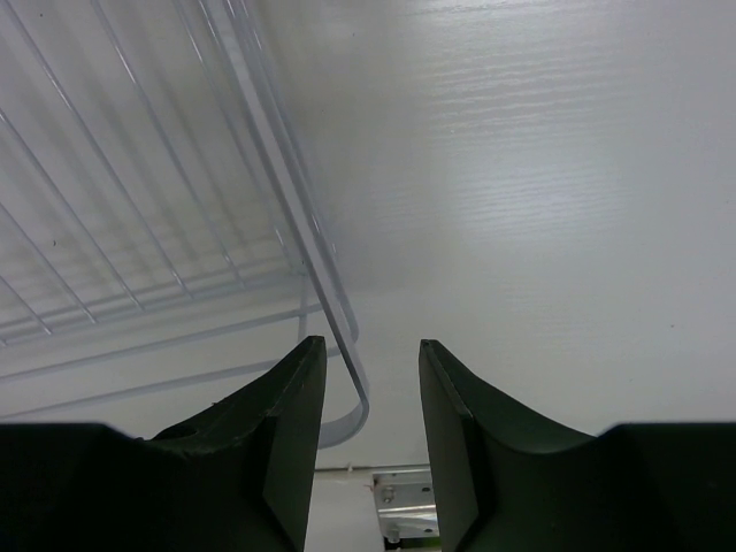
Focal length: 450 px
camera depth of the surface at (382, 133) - 21.1 cm
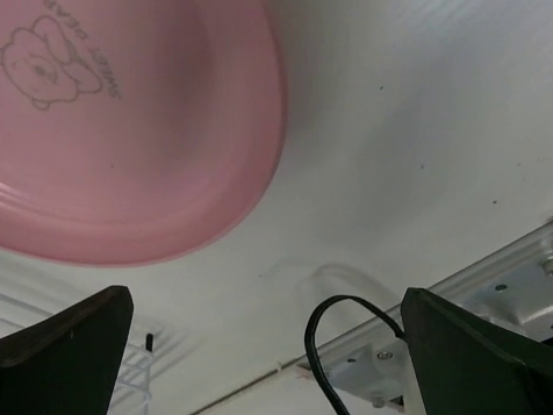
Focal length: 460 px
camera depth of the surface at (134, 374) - 38.1 cm
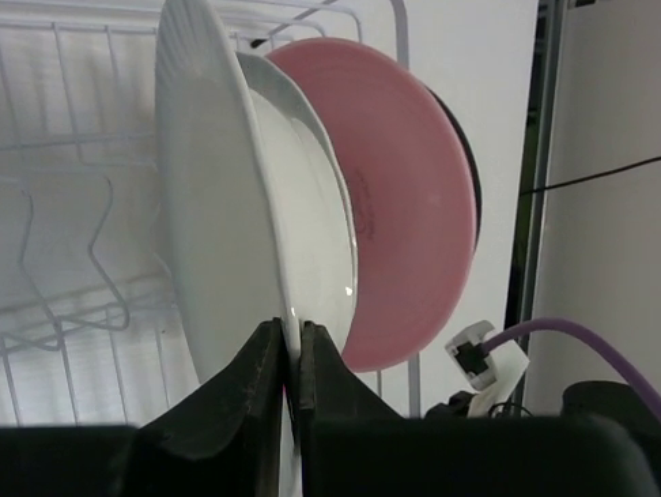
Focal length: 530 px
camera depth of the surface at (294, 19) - 40.6 cm
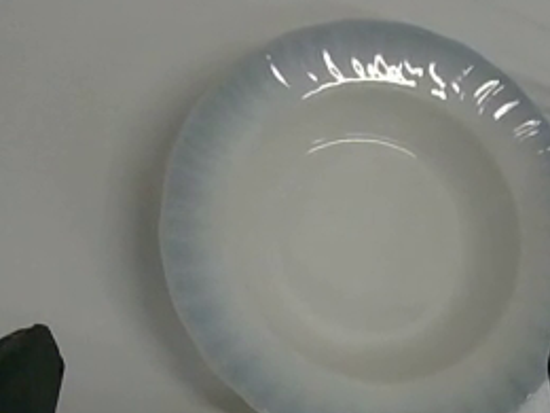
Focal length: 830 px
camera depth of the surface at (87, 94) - 36.2 cm
